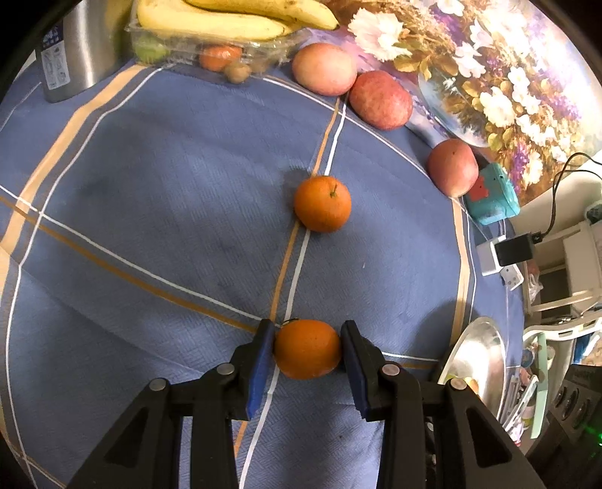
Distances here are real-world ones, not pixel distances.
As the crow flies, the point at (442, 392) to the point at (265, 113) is 224mm.
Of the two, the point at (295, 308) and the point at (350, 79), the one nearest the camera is the point at (295, 308).
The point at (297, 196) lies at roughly 147mm from the camera.
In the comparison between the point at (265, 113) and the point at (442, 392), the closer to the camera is the point at (442, 392).
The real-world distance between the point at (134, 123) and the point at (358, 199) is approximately 198mm.
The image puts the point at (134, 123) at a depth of 118mm.
